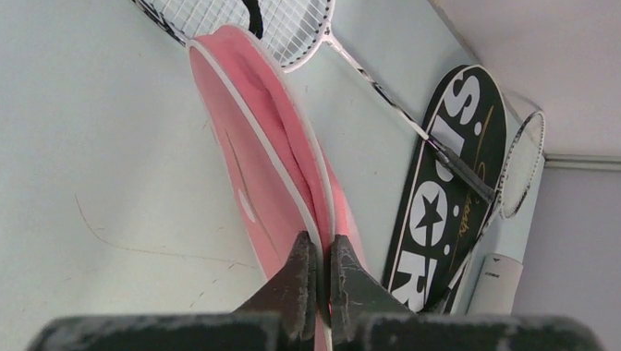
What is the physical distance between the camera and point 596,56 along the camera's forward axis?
564mm

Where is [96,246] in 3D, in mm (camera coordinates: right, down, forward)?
(-150, 50, 285)

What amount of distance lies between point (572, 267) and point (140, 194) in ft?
3.024

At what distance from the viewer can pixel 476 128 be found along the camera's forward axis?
0.627m

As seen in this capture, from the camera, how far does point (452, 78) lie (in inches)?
21.96

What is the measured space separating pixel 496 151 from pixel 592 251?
0.404 metres

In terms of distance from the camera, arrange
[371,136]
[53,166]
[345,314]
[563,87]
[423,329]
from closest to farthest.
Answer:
1. [423,329]
2. [345,314]
3. [53,166]
4. [371,136]
5. [563,87]

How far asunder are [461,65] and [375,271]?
1.083 feet

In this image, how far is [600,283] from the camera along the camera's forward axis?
0.803m

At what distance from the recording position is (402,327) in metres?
0.032

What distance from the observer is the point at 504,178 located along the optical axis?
0.690 meters

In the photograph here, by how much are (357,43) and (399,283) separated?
306 mm

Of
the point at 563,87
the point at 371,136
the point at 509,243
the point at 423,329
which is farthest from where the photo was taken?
the point at 509,243

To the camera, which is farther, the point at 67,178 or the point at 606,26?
the point at 606,26

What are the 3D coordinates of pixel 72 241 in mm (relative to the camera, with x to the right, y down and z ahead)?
(-161, 45, 276)

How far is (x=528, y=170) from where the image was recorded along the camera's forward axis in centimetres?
81.0

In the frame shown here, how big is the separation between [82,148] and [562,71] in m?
0.678

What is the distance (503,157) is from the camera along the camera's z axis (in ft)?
2.243

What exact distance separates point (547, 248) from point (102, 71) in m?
0.966

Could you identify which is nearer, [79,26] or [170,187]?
[79,26]

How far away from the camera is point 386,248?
1.679 ft

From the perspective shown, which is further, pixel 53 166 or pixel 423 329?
pixel 53 166

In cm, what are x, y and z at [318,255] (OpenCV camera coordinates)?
(0.2, 2.4, 11.7)
